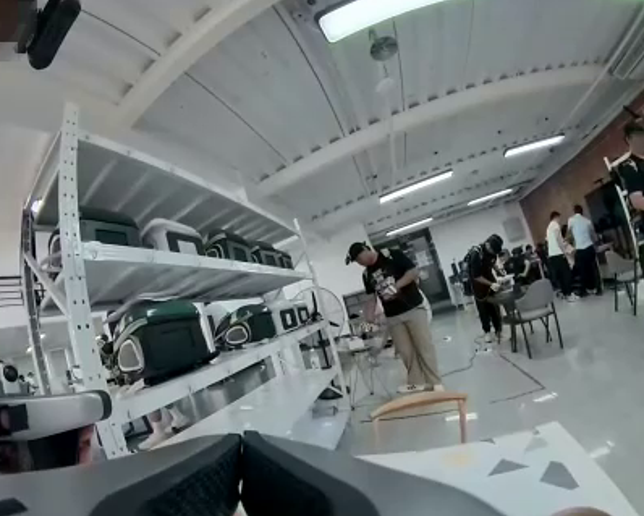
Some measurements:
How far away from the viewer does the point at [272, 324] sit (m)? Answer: 1.475 m
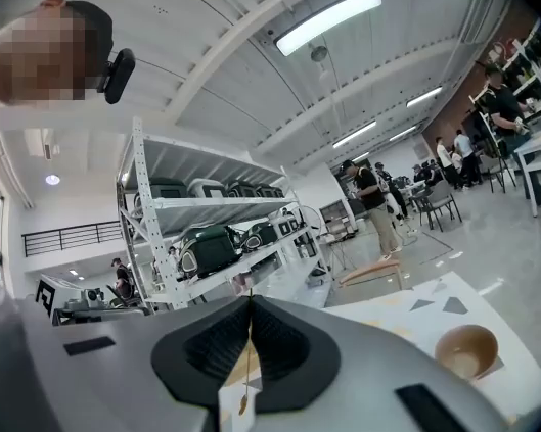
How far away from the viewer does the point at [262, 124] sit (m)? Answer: 2.503 m
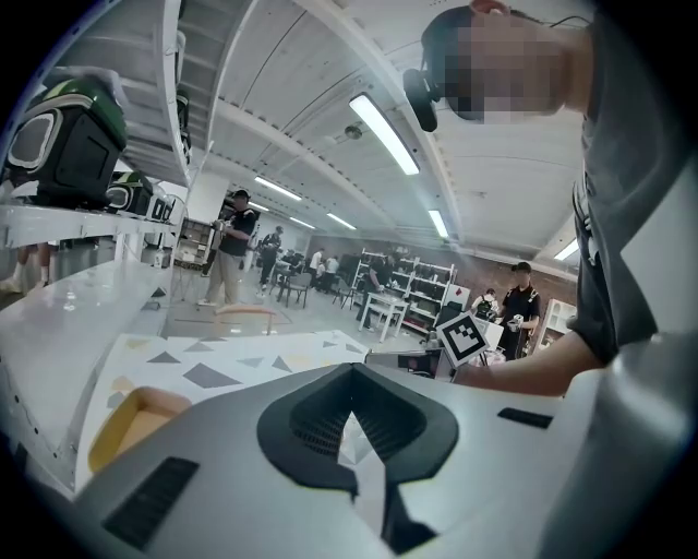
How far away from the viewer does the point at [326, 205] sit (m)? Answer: 4.787 m
